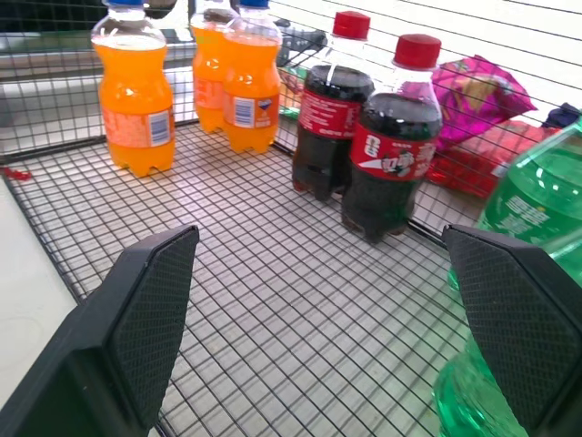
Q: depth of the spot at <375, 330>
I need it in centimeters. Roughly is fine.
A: Depth: 25 cm.
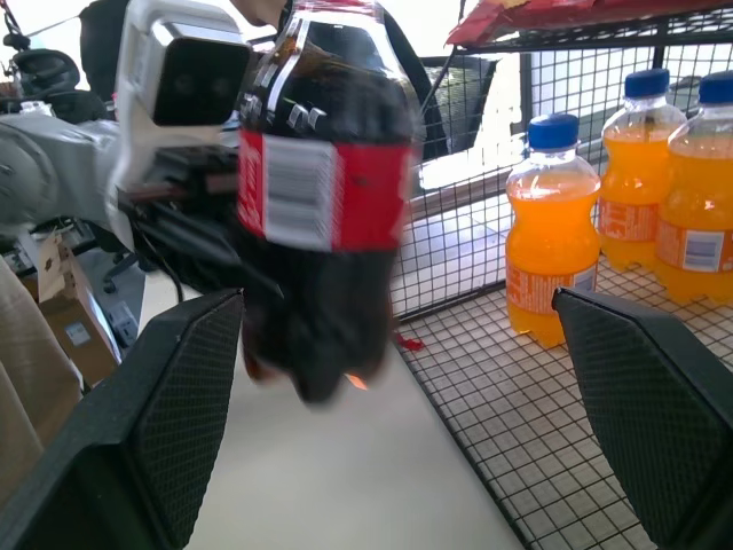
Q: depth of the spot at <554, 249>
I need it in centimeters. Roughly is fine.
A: Depth: 31 cm.
